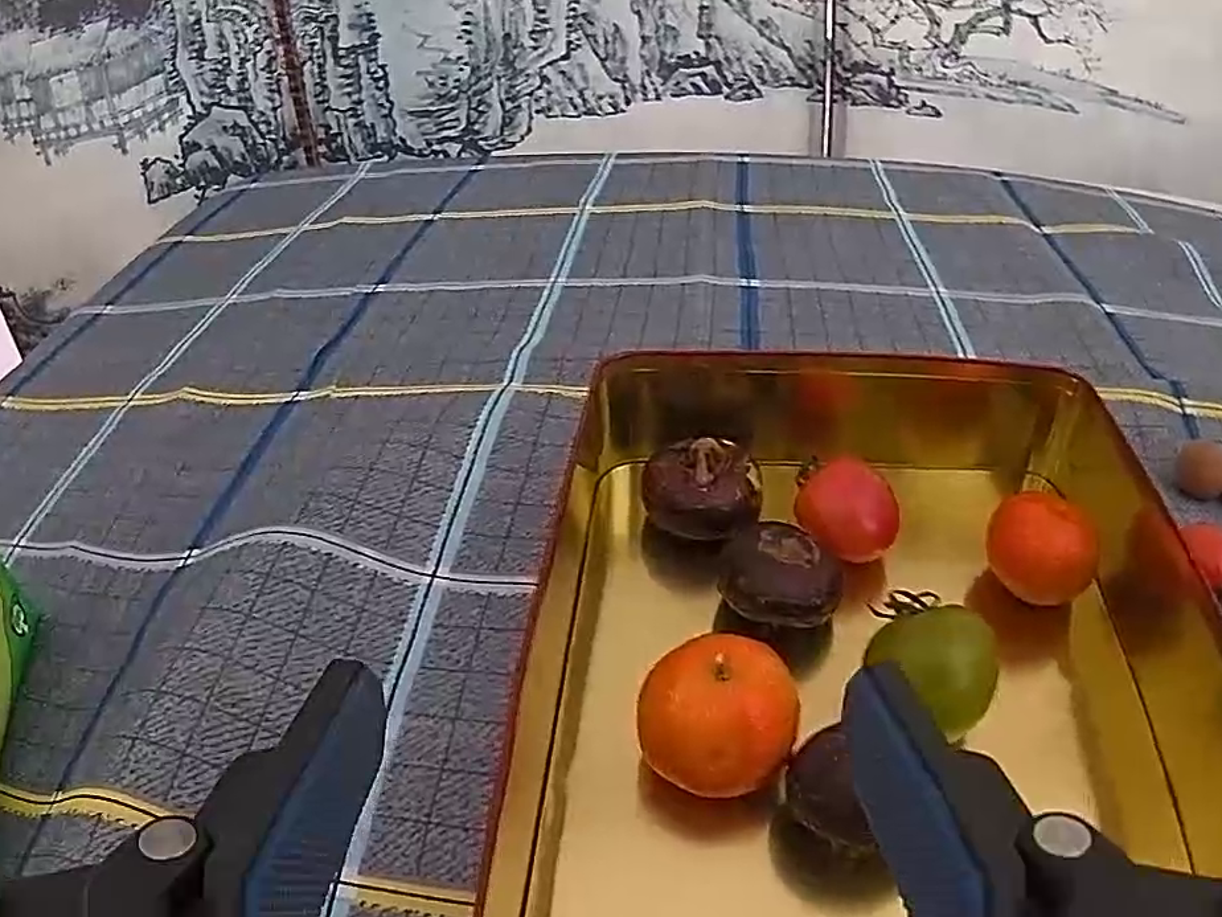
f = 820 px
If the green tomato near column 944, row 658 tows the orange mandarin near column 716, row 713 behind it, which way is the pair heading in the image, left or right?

right

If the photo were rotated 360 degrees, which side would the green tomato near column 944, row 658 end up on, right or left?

right

